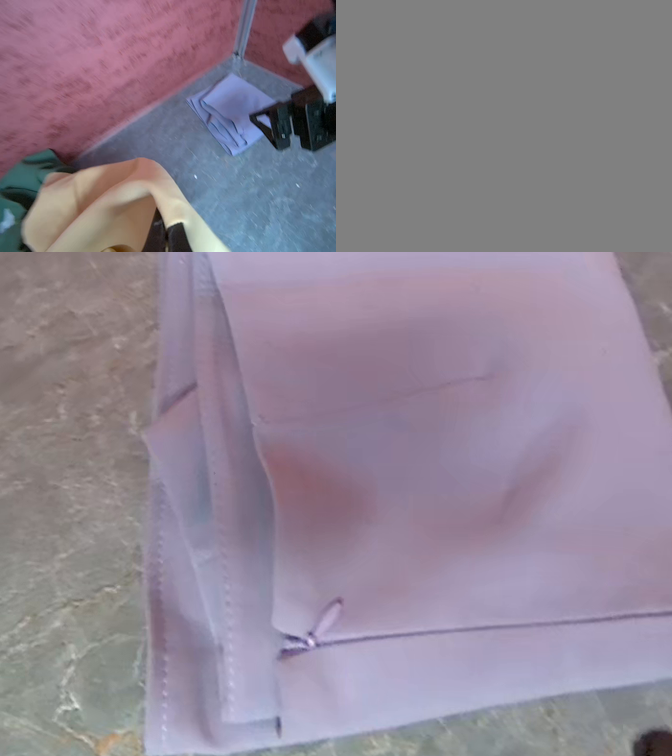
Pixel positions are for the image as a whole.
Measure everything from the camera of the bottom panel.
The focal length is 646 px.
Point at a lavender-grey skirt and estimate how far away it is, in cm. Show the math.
Position in the image: (440, 446)
Edge pixels: (150, 471), (670, 410)
Span in the image = √((670 − 150)² + (471 − 410)²) = 524 px
Real span ≈ 20.1 cm
Distance = focal length × real span / span in the image = 646 × 20.1 / 524 = 24.8 cm
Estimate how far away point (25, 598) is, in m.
0.260
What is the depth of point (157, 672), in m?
0.243
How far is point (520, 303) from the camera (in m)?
0.266
